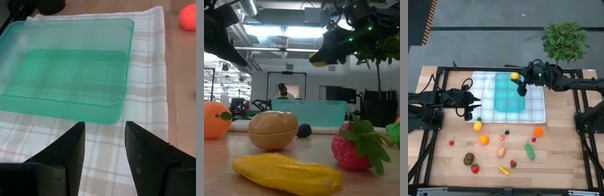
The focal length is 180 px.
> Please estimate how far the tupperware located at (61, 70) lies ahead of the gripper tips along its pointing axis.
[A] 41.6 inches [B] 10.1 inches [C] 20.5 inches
[B]
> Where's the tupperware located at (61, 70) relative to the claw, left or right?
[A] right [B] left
[B]
